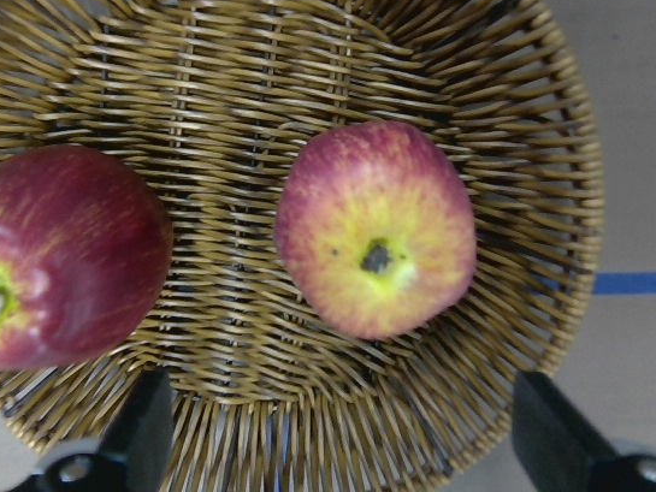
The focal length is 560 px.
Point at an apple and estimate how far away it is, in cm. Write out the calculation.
Pixel: (377, 230)
Edges: (316, 136), (432, 316)
Size in pixels = √((432 − 316)² + (316 − 136)²) = 214 px
Actual size ≈ 7.1 cm
Distance = focal length × actual size / size in pixels = 560 × 7.1 / 214 = 18.6 cm
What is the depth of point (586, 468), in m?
0.099
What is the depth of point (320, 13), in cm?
22.5
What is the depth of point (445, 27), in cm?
20.8
